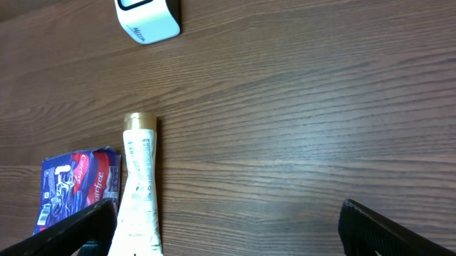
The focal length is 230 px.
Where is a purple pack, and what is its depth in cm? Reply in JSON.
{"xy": [80, 173], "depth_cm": 32.9}
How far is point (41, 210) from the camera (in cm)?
34.4
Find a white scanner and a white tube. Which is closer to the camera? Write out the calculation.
White scanner: pixel (147, 16), depth ~ 35.2 cm
White tube: pixel (137, 242), depth ~ 30.9 cm
Depths: 30.9 < 35.2
Closer to the camera: white tube
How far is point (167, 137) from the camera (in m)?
0.363
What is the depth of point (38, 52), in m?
0.522
